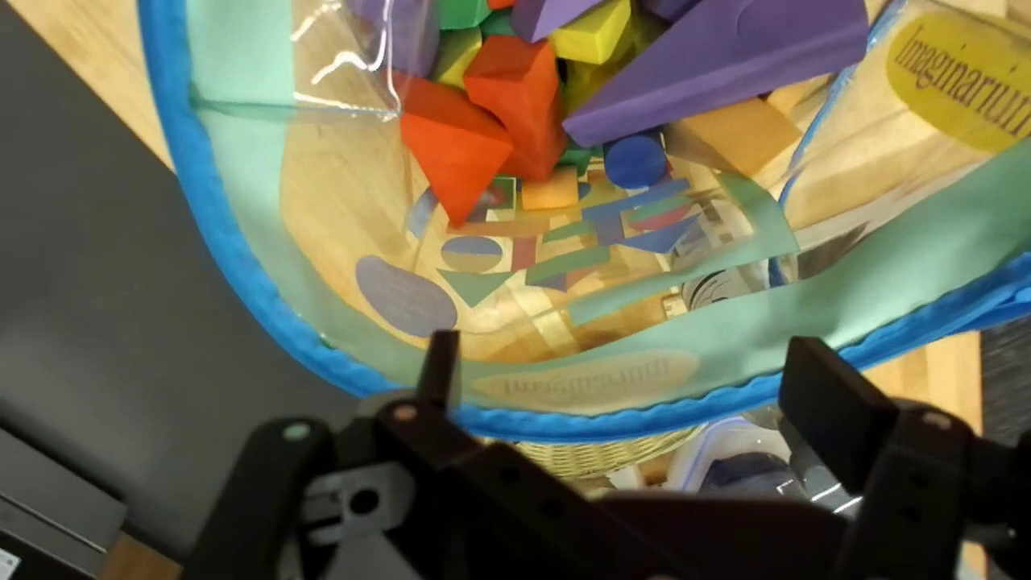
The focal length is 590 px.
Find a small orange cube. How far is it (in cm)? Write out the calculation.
Location: (549, 191)
Edge pixels: (521, 192), (578, 187)
Size in the image = √((578 - 521)² + (192 - 187)²) = 57 px
True size ≈ 3.8 cm
Depth = focal length · true size / size in the image = 590 · 3.8 / 57 = 39.3 cm
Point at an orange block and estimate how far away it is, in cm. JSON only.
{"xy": [740, 135], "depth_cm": 32.3}
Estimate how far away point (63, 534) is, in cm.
207.2
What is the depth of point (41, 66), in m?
1.374
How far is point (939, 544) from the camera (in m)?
0.077
